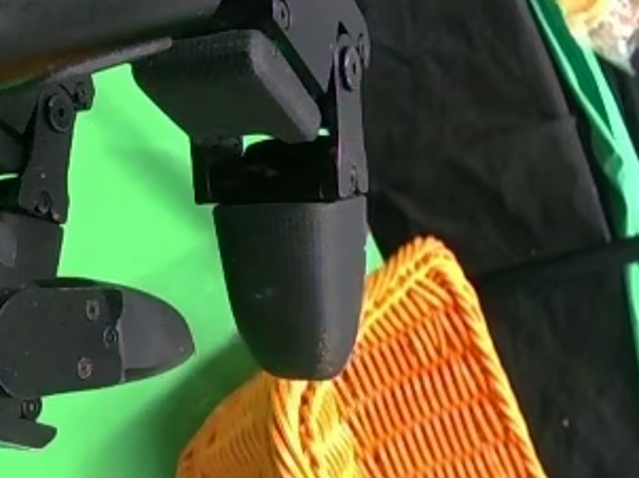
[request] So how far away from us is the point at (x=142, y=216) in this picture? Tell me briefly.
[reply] Close to 14.1 inches.
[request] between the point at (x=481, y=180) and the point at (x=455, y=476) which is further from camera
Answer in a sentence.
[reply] I'd go with the point at (x=481, y=180).
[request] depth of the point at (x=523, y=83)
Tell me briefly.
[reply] Somewhere near 29.9 inches.
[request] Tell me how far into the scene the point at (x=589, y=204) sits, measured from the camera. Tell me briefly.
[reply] Close to 30.4 inches.
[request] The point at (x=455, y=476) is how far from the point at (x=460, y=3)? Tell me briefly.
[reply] 18.4 inches or so.
